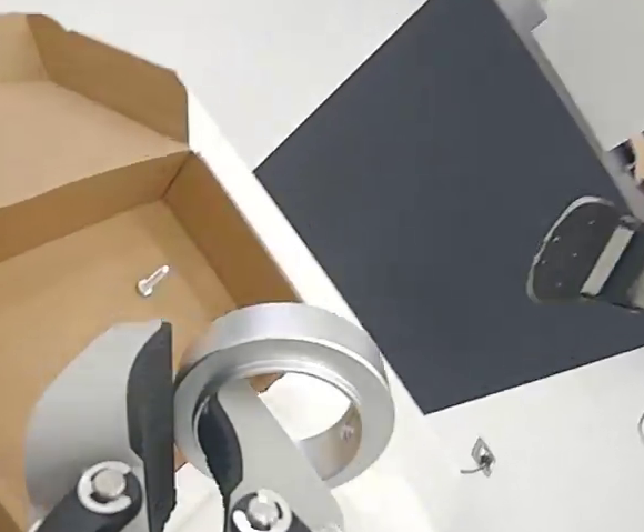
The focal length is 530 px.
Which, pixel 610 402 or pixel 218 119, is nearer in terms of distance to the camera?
pixel 218 119

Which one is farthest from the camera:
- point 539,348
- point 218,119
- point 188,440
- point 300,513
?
point 218,119

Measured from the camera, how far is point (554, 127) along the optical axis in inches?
42.11

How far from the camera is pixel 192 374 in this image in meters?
0.117

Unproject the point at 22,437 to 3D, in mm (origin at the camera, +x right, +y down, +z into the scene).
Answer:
(-204, 115, 322)

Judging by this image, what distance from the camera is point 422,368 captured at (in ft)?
4.383

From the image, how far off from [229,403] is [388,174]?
44.20 inches

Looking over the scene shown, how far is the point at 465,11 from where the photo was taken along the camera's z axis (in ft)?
3.486

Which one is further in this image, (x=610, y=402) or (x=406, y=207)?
(x=610, y=402)

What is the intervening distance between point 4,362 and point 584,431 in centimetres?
321.9

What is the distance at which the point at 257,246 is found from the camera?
1.654 feet

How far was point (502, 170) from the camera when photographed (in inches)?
44.20

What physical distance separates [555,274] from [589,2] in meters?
0.896

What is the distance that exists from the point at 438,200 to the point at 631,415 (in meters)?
3.104

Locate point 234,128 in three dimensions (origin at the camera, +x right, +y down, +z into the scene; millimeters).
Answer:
(-319, -502, 2049)

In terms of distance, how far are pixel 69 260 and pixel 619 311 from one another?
1023 millimetres

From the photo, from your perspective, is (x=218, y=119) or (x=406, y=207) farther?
(x=218, y=119)

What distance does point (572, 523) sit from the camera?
8.266 feet

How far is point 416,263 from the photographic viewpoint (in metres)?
1.249

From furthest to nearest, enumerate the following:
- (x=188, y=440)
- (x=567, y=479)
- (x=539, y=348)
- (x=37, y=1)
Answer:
1. (x=567, y=479)
2. (x=37, y=1)
3. (x=539, y=348)
4. (x=188, y=440)

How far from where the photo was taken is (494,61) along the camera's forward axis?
1.072 m

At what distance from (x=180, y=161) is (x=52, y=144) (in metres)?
0.117

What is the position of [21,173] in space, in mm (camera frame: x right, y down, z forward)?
(-218, -73, 371)
